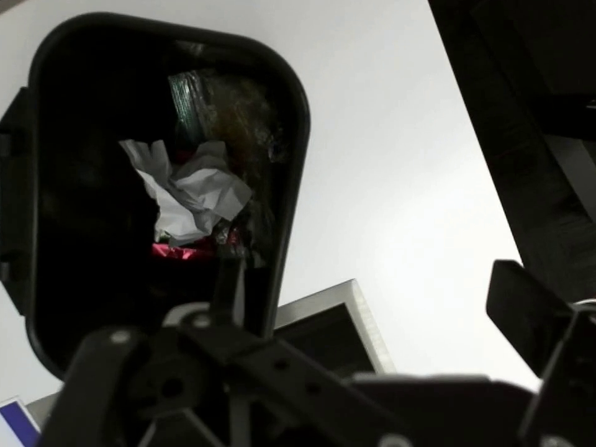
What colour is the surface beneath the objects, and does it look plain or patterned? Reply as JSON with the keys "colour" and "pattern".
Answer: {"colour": "white", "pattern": "plain"}
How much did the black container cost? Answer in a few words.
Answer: Can't tell from the photo.
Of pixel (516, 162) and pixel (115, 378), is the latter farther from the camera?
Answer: No
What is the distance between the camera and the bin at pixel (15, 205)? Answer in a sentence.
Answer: The bin at pixel (15, 205) has a depth from the camera of 215 millimetres.
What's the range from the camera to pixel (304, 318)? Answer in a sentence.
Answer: Pixel (304, 318) has a depth from the camera of 400 millimetres.
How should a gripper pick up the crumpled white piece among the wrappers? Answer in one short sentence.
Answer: Pinch a raised fold gently from above and lift it straight up, clear of the container's rim.
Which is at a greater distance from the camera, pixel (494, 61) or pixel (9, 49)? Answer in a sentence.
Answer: Given pixel (494, 61) and pixel (9, 49), the farther one from the lens is pixel (494, 61).
